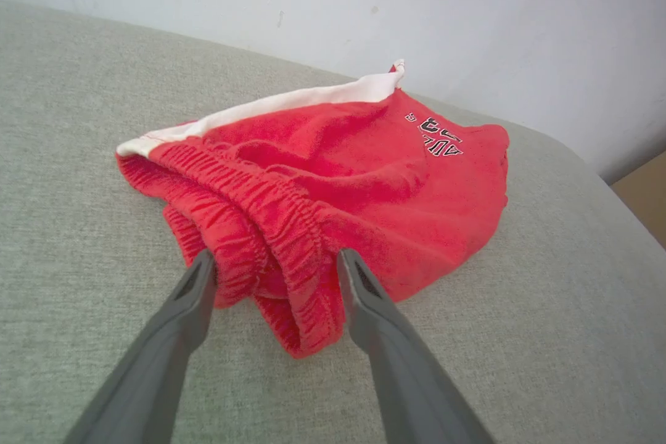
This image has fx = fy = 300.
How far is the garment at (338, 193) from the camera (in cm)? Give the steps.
Physical size ≈ 14.4 cm
Edge pixels: (279, 94), (402, 299)
Apparent size = sqrt((402 - 279)^2 + (299 - 94)^2) = 239 px
Distance = focal length * physical size / apparent size = 300 * 14.4 / 239 = 18.1 cm
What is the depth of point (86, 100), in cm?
17.8
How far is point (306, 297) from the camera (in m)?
0.113
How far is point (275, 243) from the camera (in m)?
0.105
